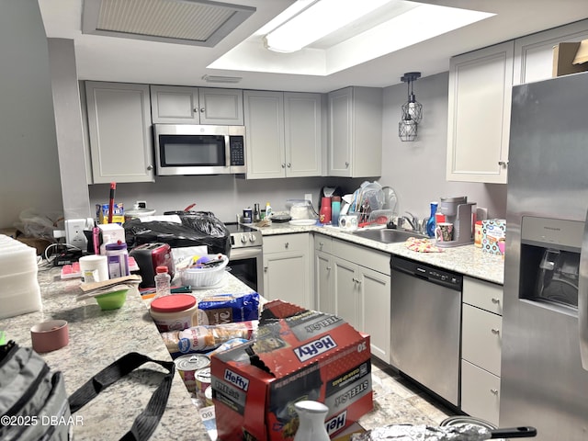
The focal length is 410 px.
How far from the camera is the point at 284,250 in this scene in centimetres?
354

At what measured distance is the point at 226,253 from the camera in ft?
8.08

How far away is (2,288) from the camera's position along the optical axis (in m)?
1.27

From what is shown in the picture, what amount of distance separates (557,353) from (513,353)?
22 cm

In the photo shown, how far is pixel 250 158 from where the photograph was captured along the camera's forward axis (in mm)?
3686

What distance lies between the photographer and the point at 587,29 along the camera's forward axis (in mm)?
1921

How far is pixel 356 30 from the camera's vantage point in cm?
269

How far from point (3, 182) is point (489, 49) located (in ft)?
11.3

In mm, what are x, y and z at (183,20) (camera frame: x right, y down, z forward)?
(-474, -856, 1769)

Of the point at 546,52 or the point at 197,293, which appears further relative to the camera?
the point at 546,52

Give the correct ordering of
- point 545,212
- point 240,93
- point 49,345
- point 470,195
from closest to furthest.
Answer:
point 49,345, point 545,212, point 470,195, point 240,93

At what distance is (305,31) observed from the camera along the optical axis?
8.14ft

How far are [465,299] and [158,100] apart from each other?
106 inches

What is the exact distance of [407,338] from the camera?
2664mm

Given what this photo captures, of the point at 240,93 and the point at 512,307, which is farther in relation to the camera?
the point at 240,93

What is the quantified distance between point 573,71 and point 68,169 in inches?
93.9

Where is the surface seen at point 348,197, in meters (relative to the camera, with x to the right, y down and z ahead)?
(0.49, -0.20, 3.71)

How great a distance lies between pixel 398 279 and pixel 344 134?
156 cm

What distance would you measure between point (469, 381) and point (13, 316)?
2130 mm

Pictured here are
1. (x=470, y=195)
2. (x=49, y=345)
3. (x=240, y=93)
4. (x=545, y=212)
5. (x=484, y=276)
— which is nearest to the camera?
(x=49, y=345)

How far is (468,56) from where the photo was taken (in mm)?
2498

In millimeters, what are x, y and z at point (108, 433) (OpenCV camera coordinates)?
(-335, 385, 747)

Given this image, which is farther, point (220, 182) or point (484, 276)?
point (220, 182)
